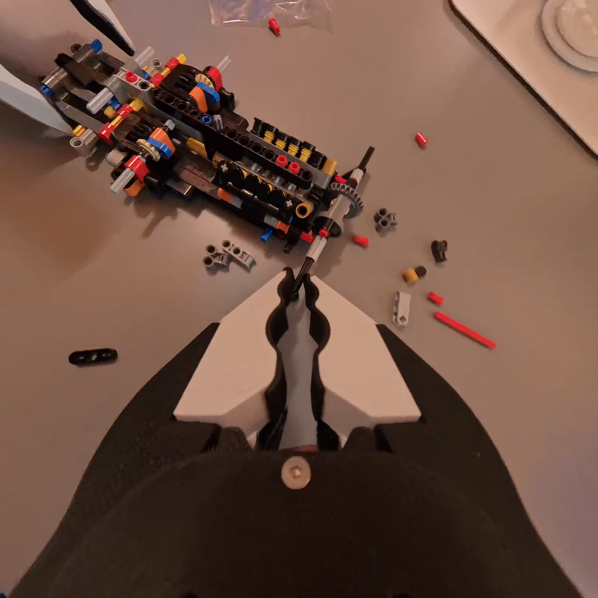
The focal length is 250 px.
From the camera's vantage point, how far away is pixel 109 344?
15.2cm

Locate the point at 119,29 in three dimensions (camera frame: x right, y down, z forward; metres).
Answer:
(-0.114, -0.171, 0.159)

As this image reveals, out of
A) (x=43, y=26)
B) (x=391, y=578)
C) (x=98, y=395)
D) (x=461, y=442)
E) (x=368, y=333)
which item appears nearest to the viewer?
(x=391, y=578)

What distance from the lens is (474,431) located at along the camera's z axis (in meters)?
0.06

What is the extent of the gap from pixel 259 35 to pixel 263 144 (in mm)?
129

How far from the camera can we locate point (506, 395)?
17.5 centimetres

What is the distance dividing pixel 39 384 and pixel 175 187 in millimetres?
140

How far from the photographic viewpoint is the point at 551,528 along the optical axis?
0.16 meters

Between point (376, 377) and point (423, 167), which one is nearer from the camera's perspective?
point (376, 377)

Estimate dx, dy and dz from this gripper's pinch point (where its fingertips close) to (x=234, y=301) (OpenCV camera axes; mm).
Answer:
(-42, 17, 12)

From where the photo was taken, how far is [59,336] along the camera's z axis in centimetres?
14.9

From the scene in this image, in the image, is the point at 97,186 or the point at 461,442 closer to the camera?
the point at 461,442

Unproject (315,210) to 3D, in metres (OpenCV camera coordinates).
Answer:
(0.010, -0.054, 0.152)

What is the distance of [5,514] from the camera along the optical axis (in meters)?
0.13

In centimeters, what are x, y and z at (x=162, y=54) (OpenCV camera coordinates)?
(-10.1, -18.0, 18.5)

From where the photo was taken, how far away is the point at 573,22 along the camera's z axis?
0.22 m

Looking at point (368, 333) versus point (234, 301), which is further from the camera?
point (234, 301)

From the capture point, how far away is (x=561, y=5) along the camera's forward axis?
0.755ft

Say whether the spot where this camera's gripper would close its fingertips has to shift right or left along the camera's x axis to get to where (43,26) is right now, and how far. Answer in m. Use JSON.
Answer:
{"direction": "left", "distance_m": 0.182}

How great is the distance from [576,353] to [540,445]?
7.4 cm

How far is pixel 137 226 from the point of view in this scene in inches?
6.47

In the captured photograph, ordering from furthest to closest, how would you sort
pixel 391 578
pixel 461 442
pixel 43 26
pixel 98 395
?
1. pixel 43 26
2. pixel 98 395
3. pixel 461 442
4. pixel 391 578

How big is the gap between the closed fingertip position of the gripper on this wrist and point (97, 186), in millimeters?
146

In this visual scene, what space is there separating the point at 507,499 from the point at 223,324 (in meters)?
0.09

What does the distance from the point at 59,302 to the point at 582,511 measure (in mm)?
362

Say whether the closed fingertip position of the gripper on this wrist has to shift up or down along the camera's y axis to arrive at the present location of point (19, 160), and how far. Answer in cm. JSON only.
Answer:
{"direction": "up", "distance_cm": 7.5}

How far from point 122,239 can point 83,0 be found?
13.3 cm
